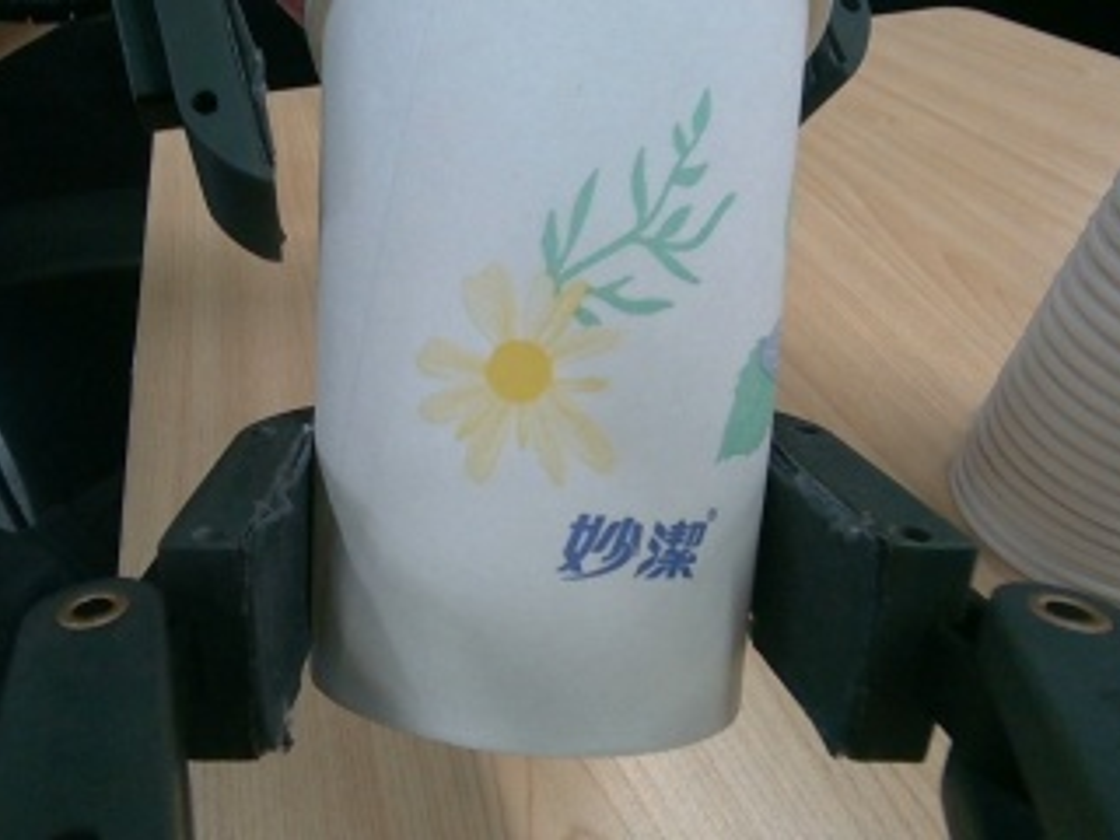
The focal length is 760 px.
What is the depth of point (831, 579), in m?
0.075
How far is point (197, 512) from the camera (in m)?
0.073
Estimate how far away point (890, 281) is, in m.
0.306
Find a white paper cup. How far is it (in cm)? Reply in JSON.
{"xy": [558, 138], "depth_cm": 6.7}
